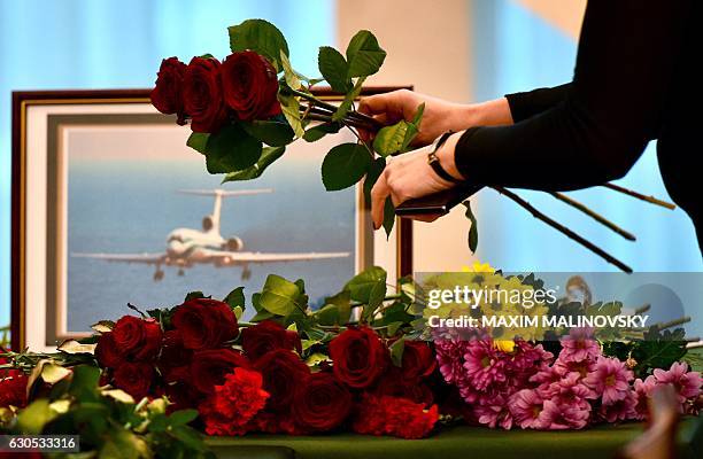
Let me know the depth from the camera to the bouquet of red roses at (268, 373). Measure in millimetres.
1743 mm
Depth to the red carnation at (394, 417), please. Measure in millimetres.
1722 mm
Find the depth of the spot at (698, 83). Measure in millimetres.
1498 mm
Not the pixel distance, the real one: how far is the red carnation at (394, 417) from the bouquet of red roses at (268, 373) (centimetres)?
15.7 cm
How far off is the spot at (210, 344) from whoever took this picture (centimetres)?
176.9 cm
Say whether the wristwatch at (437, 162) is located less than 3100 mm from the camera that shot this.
yes
